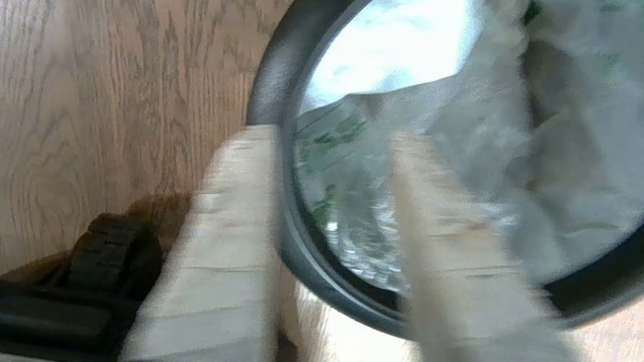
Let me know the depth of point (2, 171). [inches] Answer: 22 inches
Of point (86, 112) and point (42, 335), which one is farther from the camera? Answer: point (86, 112)
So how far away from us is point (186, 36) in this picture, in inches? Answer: 19 inches
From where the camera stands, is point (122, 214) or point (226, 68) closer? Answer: point (226, 68)
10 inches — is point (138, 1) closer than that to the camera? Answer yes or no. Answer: no
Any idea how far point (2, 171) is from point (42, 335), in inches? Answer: 11 inches
